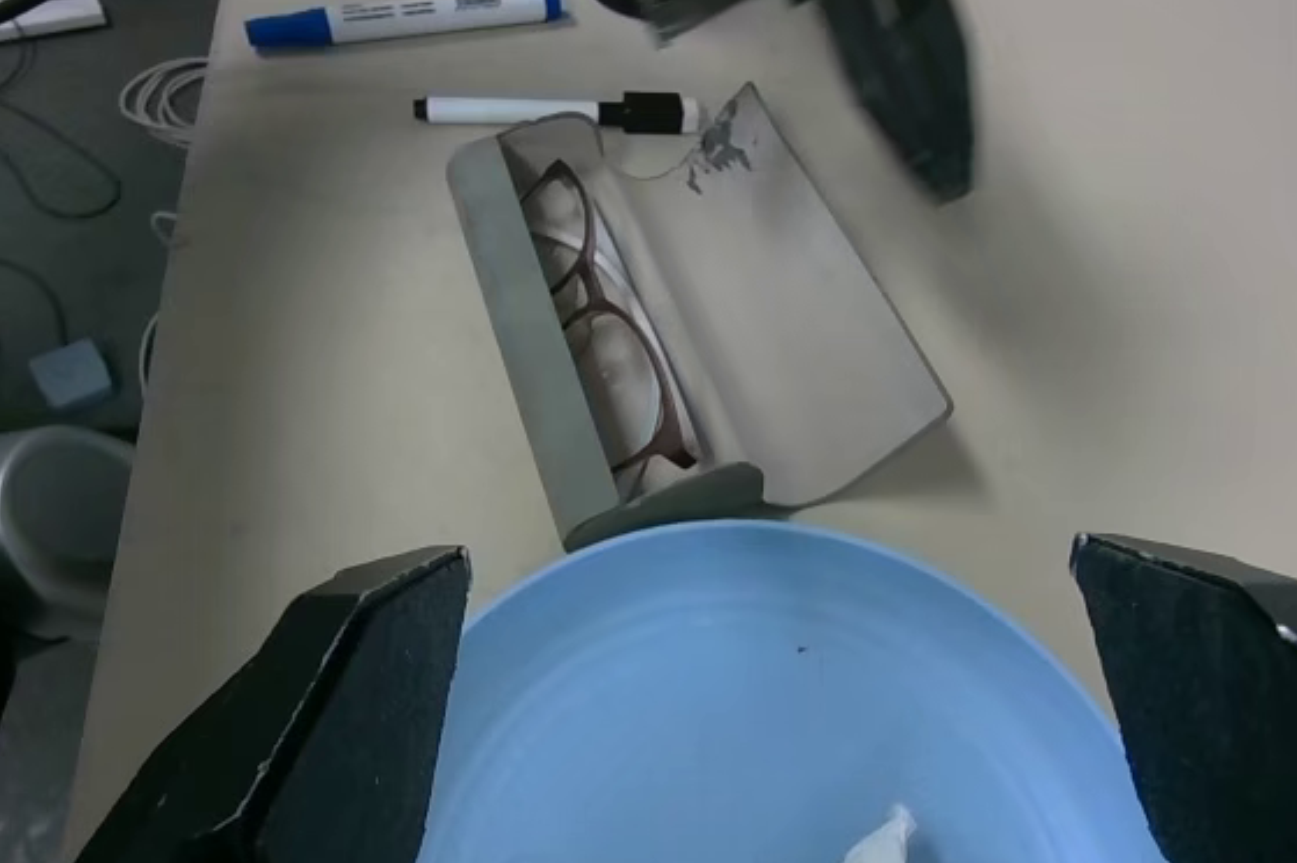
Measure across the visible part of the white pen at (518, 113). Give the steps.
Physical span ~ 10.7 cm
Edge pixels: (414, 113), (701, 113)
Span in the image = 701 - 414 = 287 px
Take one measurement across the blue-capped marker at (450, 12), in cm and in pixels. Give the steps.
Physical span ~ 12.4 cm
Edge pixels: (246, 34), (562, 0)
Span in the image = sqrt((562 - 246)**2 + (34 - 0)**2) = 318 px
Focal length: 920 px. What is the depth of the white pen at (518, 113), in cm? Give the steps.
Distance from the camera = focal length * physical span / span in the image = 920 * 10.7 / 287 = 34.3 cm
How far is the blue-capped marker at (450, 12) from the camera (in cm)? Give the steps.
Distance from the camera = focal length * physical span / span in the image = 920 * 12.4 / 318 = 35.9 cm
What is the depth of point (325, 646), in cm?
7.1
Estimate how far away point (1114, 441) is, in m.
0.282
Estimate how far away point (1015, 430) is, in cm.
28.0
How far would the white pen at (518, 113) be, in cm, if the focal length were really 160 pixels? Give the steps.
Distance from the camera = focal length * physical span / span in the image = 160 * 10.7 / 287 = 6.0 cm
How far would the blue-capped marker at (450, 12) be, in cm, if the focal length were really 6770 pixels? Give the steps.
Distance from the camera = focal length * physical span / span in the image = 6770 * 12.4 / 318 = 264.0 cm
